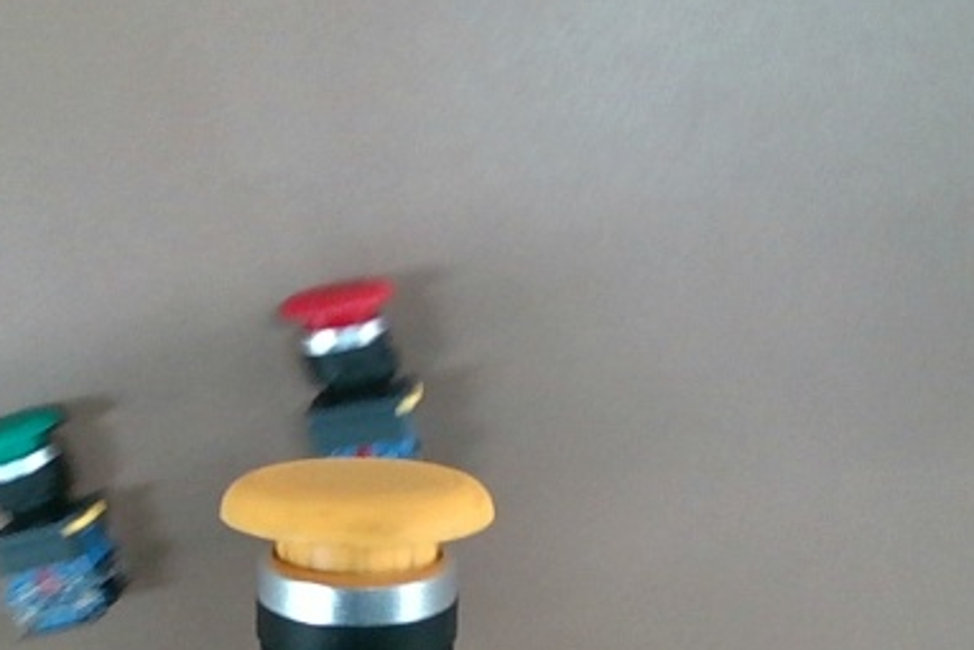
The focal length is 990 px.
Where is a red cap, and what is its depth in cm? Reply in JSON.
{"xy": [337, 304], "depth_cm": 32.5}
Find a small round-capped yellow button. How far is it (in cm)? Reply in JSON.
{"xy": [348, 518], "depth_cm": 13.5}
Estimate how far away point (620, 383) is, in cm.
35.1
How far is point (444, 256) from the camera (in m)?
0.35
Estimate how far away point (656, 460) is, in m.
0.36
